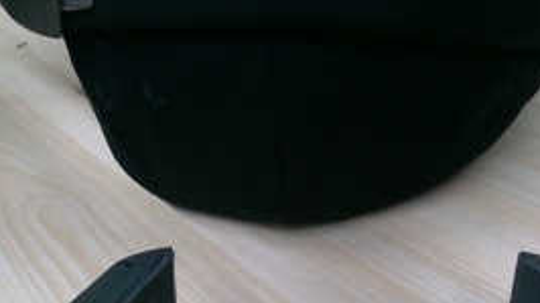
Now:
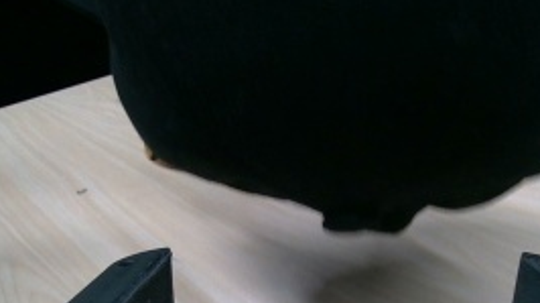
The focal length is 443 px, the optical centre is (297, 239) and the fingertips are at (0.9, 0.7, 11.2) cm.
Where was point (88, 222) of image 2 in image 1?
[30, 71]
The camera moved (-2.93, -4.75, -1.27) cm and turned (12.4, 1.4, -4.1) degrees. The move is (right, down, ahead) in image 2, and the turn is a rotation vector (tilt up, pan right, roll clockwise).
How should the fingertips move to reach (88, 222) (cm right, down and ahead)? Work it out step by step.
Match in image 1: (30, 71)
Lens distortion: small
With the camera's turn undone = (30, 71) rotated by (-12.4, -1.4, 4.1) degrees = (40, 154)
Shift in y = 154 - 222 = -68 px
Pixels from centre = 154 - 239 = -85 px
Depth = (focal length * move down - pixels from centre * move ahead) / shift = (443 * (-4.75) - (-85) * (-1.27)) / (-68) = (-2104.25 - 107.95) / (-68) = -2212.2 / (-68) = 32.5 cm
Right of the camera ≈ -15.5 cm
Down from the camera ≈ -1.2 cm
Offset = (right, down, depth) - fingertips = (-15.5, -1.2, 32.5) - (0.9, 0.7, 11.2) = (-16.4, -1.9, 21.3) cm
Would closing now pinch that exact spot? no
